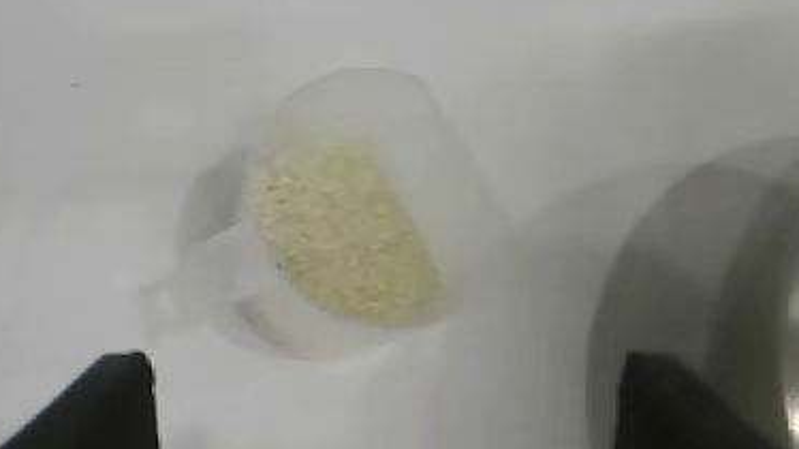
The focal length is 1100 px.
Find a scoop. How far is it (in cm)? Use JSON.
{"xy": [351, 244], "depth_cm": 30.9}
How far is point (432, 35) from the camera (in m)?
0.385
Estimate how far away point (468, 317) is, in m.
0.356
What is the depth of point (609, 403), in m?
0.359
